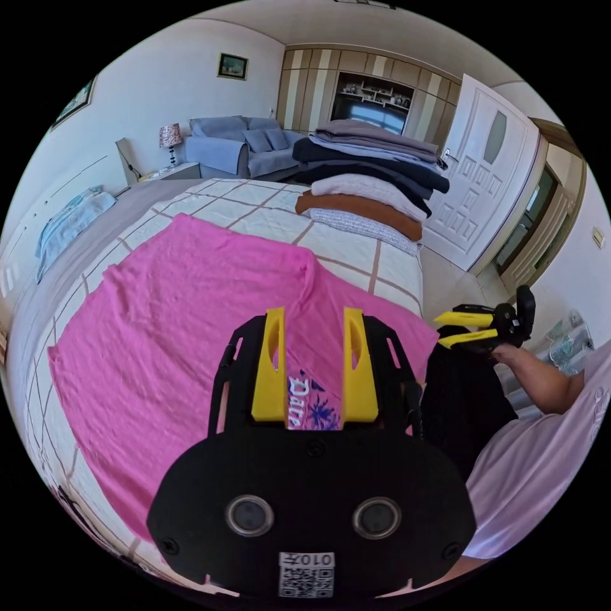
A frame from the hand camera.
Query: What's the depth to pixel 328,191 (millimeters)?
Result: Around 404 mm.
Query: What's the depth to pixel 356,238 (millimeters)?
Result: Around 452 mm.
Query: What's the depth to pixel 163,235 (millimeters)?
Result: Around 396 mm.
Query: What's the depth to pixel 260,358 (millimeters)?
Result: Around 84 mm.
Query: What's the depth to pixel 210,284 (millimeters)?
Result: Around 308 mm.
